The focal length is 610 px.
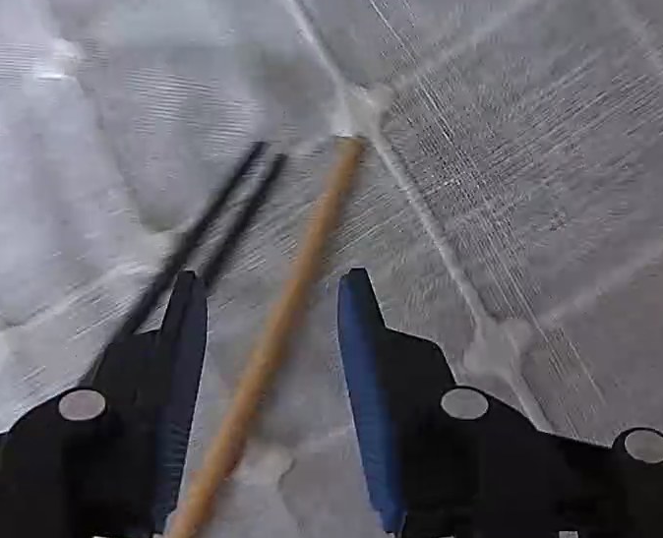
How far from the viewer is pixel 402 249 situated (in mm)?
151

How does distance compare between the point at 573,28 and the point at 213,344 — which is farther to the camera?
the point at 213,344

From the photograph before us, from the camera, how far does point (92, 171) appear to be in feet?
0.568

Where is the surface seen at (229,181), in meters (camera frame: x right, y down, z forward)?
(-0.028, -0.024, 0.162)

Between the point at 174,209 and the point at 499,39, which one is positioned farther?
the point at 174,209

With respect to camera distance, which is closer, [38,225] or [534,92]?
[534,92]

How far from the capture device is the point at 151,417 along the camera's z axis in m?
0.082

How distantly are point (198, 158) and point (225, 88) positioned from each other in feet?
0.070

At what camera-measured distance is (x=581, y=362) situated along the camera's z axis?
0.140 meters

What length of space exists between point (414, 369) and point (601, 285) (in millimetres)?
69

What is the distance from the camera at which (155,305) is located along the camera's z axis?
0.169 metres

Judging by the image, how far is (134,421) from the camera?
0.081 m

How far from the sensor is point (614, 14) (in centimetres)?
13.2

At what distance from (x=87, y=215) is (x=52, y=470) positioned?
0.122 m

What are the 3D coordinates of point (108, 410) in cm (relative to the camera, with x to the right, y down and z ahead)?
(-3.0, 2.1, 7.9)

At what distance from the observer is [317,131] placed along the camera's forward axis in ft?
0.509

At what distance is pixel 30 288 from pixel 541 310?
0.506 ft
